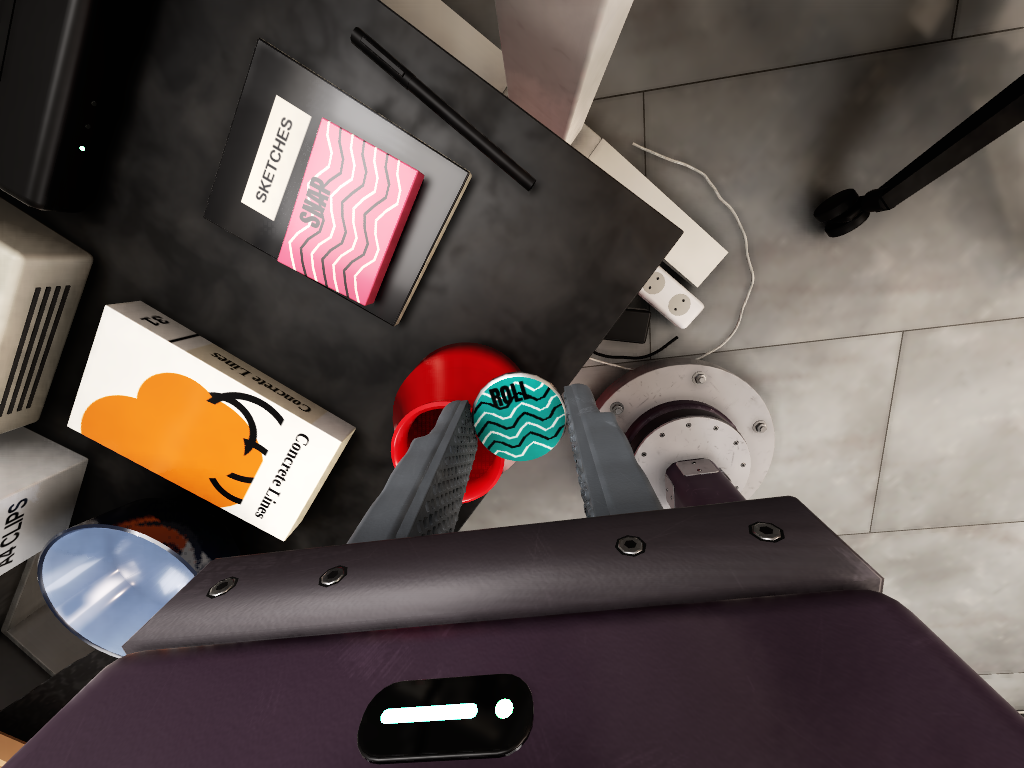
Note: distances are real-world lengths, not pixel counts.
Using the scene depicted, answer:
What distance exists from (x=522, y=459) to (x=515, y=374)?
0.134ft

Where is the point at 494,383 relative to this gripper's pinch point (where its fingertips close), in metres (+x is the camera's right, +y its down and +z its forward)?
(-0.011, -0.015, -0.010)

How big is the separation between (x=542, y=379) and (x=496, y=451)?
0.040 metres

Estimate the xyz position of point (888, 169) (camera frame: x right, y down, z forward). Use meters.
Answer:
(0.611, -0.348, 0.651)

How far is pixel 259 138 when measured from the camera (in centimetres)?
26.4

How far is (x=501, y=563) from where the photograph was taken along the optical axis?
65 millimetres

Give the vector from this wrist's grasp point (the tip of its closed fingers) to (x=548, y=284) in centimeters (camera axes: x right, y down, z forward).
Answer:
(2.3, -8.8, 11.0)

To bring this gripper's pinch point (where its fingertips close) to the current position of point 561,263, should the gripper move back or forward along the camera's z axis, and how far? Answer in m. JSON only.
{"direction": "forward", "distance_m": 0.105}

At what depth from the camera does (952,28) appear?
0.592 m

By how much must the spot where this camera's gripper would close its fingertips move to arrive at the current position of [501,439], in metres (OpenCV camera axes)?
(-0.008, 0.010, -0.002)

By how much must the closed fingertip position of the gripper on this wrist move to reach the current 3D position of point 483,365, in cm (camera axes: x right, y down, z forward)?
(-2.1, -2.7, 6.4)

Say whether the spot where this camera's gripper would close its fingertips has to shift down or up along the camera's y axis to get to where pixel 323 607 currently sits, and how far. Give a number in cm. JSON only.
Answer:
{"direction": "down", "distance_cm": 2.0}

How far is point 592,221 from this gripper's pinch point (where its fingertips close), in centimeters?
16.8

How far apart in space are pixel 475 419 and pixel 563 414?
3.9cm

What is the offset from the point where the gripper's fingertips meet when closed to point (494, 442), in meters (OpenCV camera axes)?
(-0.012, 0.012, -0.001)

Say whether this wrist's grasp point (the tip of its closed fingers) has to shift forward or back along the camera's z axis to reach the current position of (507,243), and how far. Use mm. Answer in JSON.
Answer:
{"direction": "forward", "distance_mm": 102}

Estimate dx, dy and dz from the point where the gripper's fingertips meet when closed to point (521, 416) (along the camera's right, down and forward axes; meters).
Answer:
(0.001, -0.001, -0.006)

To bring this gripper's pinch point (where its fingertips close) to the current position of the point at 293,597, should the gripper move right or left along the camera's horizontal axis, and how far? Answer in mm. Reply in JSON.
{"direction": "left", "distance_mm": 39}

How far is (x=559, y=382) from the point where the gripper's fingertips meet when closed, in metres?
0.138

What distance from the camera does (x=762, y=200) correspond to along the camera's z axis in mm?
673
